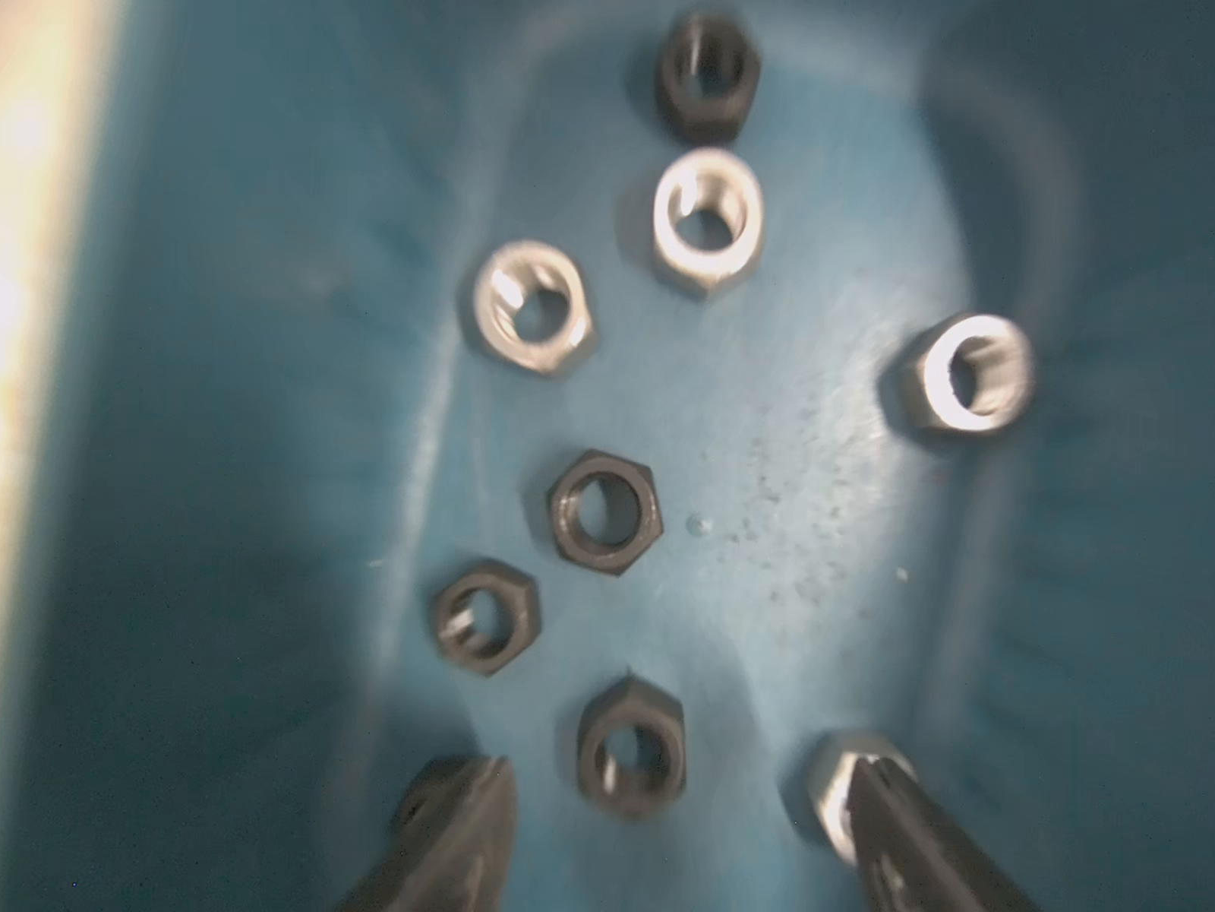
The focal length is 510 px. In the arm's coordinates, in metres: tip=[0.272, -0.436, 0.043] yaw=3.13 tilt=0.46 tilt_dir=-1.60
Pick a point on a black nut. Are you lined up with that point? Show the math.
Black nut: at (707, 55)
Where the gripper would land: (666, 729)
Error right in the image: about 0.010 m
Error up in the image: about 0.137 m
Image right, in the arm's axes = (cos(yaw), sin(yaw)) = (cos(3.13), sin(3.13)) = (-1.000, 0.012)
Image up, in the arm's axes = (-sin(yaw), cos(yaw)) = (-0.012, -1.000)
Move = error right * image right + error up * image up = 0.010 * (-1.000, 0.012) + 0.137 * (-0.012, -1.000) = (-0.012, -0.137) m
New position = tip + move = (0.272, -0.436) + (-0.012, -0.137) = (0.260, -0.573) m
Length of the move = sqrt((-0.012)^2 + (-0.137)^2) = 0.138 m
Lined up (within 0.02 m)? 0.138 >= 0.02, so no
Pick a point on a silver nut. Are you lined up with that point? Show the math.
Silver nut: at (707, 182)
Where the gripper would land: (666, 729)
Error right in the image: about 0.010 m
Error up in the image: about 0.111 m
Image right, in the arm's axes = (cos(yaw), sin(yaw)) = (cos(3.13), sin(3.13)) = (-1.000, 0.012)
Image up, in the arm's axes = (-sin(yaw), cos(yaw)) = (-0.012, -1.000)
Move = error right * image right + error up * image up = 0.010 * (-1.000, 0.012) + 0.111 * (-0.012, -1.000) = (-0.011, -0.111) m
New position = tip + move = (0.272, -0.436) + (-0.011, -0.111) = (0.261, -0.547) m
Length of the move = sqrt((-0.011)^2 + (-0.111)^2) = 0.112 m
Lined up (within 0.02 m)? 0.112 >= 0.02, so no
